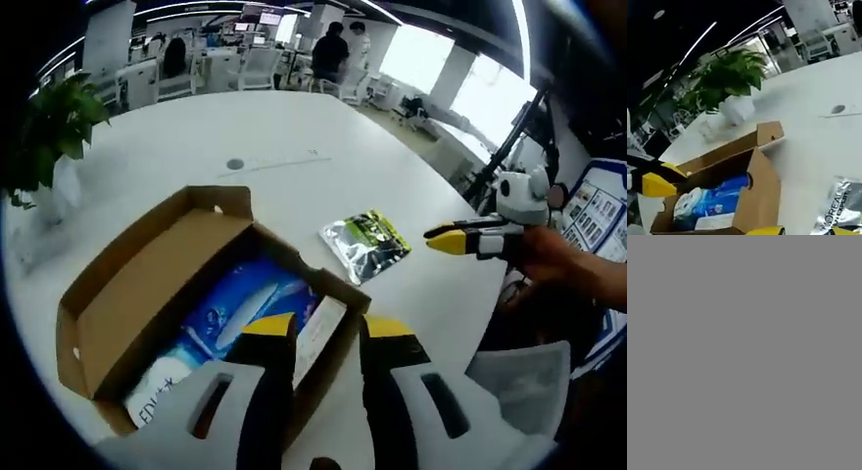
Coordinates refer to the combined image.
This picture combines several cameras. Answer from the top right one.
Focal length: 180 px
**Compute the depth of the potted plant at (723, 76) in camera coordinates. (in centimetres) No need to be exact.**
Estimated at 71 centimetres.

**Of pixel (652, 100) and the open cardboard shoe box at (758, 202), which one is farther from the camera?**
Pixel (652, 100) is the more distant one.

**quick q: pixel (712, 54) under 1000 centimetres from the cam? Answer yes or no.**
yes

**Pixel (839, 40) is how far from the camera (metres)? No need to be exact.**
It's about 2.61 metres away.

